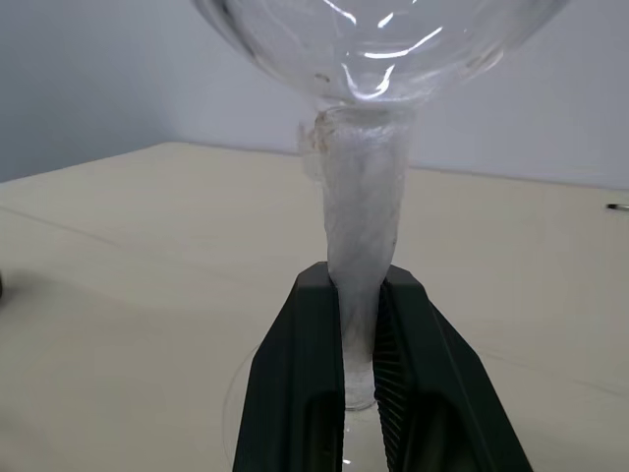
Which is nearest the camera out of the point at column 400, row 351 and the point at column 148, row 152? The point at column 400, row 351 is the nearer one.
Which is at less depth: the point at column 153, row 265 or the point at column 401, row 455? The point at column 401, row 455 sits closer.
how far away is the point at column 419, row 287 from the camera in this shot Depth: 0.078 m.
How far is the point at column 420, row 288 from where the picture was taken? Approximately 0.078 m.
is the point at column 328, row 305 further away than 0.05 m from cam
Write 1 for yes and 0 for no. 1
Estimate, in the real 3D scene, the distance from the point at column 401, row 455 to the point at column 328, row 305. Around 0.028 m, point to point.
Distance, the point at column 400, row 351 to the point at column 420, row 288? ~0.018 m
